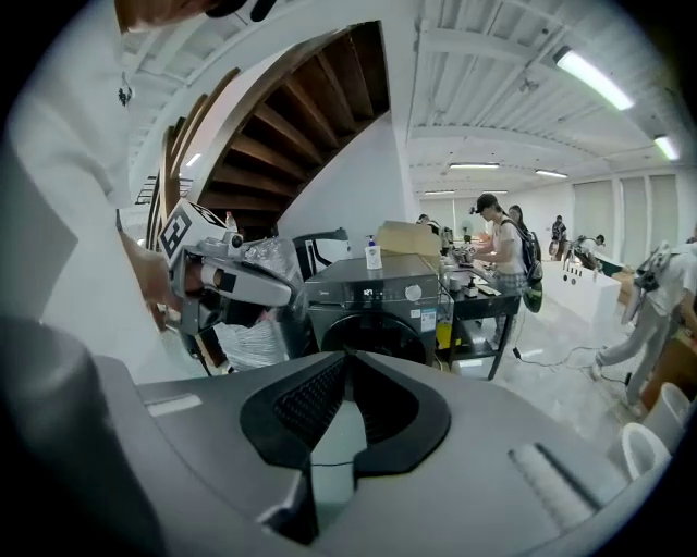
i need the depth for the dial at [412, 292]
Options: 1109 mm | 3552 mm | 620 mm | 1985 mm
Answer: 620 mm
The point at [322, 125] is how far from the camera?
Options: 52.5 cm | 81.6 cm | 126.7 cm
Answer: 126.7 cm
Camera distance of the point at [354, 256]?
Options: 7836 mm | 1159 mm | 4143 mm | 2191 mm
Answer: 2191 mm
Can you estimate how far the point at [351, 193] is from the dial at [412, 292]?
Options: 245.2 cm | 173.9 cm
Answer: 173.9 cm
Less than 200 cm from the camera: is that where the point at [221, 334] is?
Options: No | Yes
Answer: Yes
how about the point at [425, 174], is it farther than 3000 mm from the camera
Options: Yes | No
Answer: Yes
